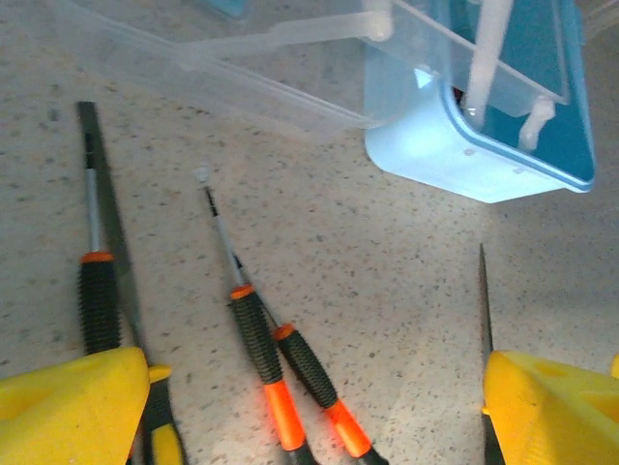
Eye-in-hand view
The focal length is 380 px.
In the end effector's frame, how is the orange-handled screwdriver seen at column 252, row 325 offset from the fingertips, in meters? Left: 0.028 m, down: 0.043 m and forward: 0.066 m.
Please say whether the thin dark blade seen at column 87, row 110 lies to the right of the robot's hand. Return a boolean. False
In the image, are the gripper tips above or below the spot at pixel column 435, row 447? Above.
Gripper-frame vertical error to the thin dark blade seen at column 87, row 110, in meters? Up: 0.046 m.
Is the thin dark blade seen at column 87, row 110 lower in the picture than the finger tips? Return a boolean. False.
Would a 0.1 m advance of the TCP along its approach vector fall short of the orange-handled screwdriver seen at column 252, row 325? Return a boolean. False
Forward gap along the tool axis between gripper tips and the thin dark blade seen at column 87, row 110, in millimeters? 98 mm.
